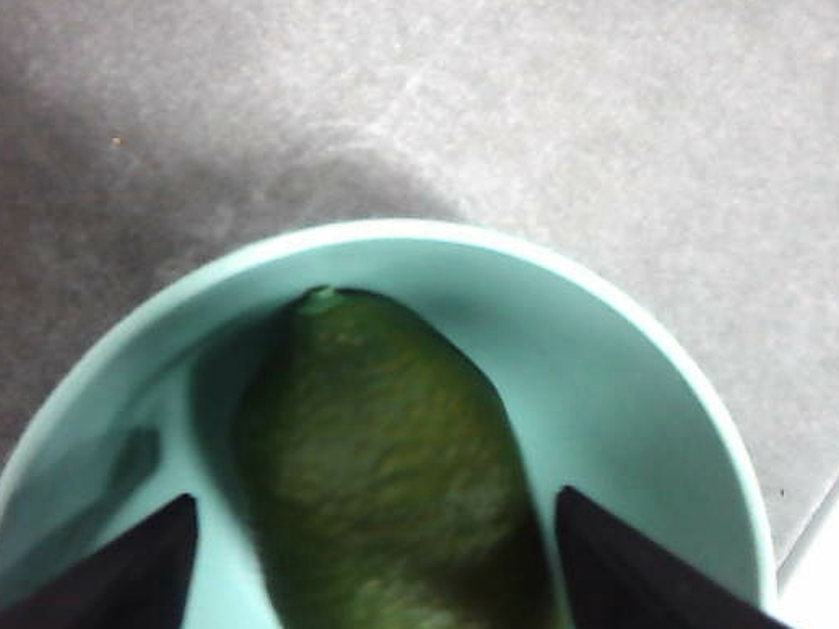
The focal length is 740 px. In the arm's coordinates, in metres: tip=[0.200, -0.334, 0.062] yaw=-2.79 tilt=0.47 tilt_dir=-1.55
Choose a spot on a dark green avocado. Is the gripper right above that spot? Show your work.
Dark green avocado: at (392, 494)
Going straight down, the gripper lands at: (385, 511)
Error right in the image ~ -0.001 m
Error up in the image ~ 0.005 m
Image right, in the arm's axes = (cos(yaw), sin(yaw)) = (cos(-2.79), sin(-2.79)) = (-0.939, -0.344)
Image up, in the arm's axes = (-sin(yaw), cos(yaw)) = (0.344, -0.939)
Move = error right * image right + error up * image up = -0.001 * (-0.939, -0.344) + 0.005 * (0.344, -0.939) = (0.003, -0.004) m
New position = tip + move = (0.200, -0.334) + (0.003, -0.004) = (0.203, -0.338) m
Distance to move = sqrt(0.003**2 + (-0.004)**2) = 0.005 m
Lined up (within 0.02 m)? 0.005 < 0.02, so yes
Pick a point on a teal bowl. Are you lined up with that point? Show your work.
Teal bowl: at (636, 382)
Going straight down, the gripper lands at: (385, 511)
Error right in the image ~ 0.043 m
Error up in the image ~ 0.021 m
Image right, in the arm's axes = (cos(yaw), sin(yaw)) = (cos(-2.79), sin(-2.79)) = (-0.939, -0.344)
Image up, in the arm's axes = (-sin(yaw), cos(yaw)) = (0.344, -0.939)
Move = error right * image right + error up * image up = 0.043 * (-0.939, -0.344) + 0.021 * (0.344, -0.939) = (-0.033, -0.035) m
New position = tip + move = (0.200, -0.334) + (-0.033, -0.035) = (0.167, -0.369) m
Distance to move = sqrt((-0.033)**2 + (-0.035)**2) = 0.048 m
Lined up (within 0.02 m)? 0.048 >= 0.02, so no
